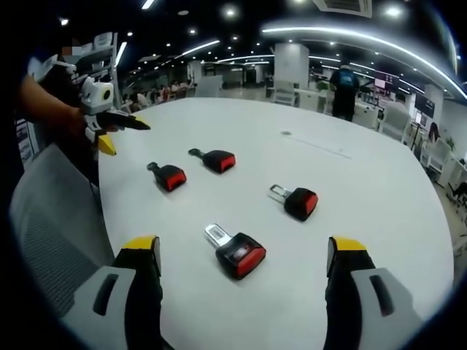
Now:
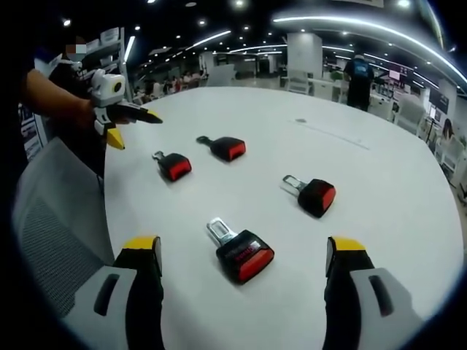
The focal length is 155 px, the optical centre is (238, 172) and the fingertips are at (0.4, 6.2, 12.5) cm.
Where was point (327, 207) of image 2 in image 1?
[310, 212]
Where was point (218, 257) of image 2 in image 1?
[217, 256]
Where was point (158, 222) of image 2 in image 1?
[158, 228]
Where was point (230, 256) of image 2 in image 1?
[229, 254]
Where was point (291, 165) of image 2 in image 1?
[277, 176]
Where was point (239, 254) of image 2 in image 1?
[236, 253]
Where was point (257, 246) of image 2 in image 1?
[252, 246]
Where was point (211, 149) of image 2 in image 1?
[203, 161]
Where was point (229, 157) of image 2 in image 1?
[221, 169]
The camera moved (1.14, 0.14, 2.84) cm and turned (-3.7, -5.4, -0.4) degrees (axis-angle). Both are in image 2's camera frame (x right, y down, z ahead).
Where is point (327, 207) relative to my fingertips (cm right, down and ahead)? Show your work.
In image 1: (310, 212)
Lens distortion: too large to triangulate
Depth ~ 18.9 cm
Right of the camera ~ 12.6 cm
Down from the camera ~ 5.0 cm
Offset = (right, down, depth) - fingertips = (12.6, 5.0, 18.9) - (0.4, 6.2, 12.5) = (12.2, -1.2, 6.4) cm
Between the fingers? no
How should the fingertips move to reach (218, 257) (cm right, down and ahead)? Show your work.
In image 1: (217, 256)
Lens distortion: large, but it mostly cancels out here
With the camera's turn undone = (217, 256) rotated by (3.7, 5.4, 0.4) degrees = (232, 243)
Parallax in x = 232 - 218 = 14 px
Pixels from centre = 232 - 238 = -6 px
Depth = (focal length * move right - pixels from centre * move ahead) / parallax = (155 * 1.14 - (-6) * 2.84) / 14 = (176.7 - (-17.04)) / 14 = 193.74 / 14 = 13.8 cm
Right of the camera ~ -2.0 cm
Down from the camera ~ 8.5 cm
Offset = (right, down, depth) - fingertips = (-2.0, 8.5, 13.8) - (0.4, 6.2, 12.5) = (-2.4, 2.3, 1.3) cm
Between the fingers? no
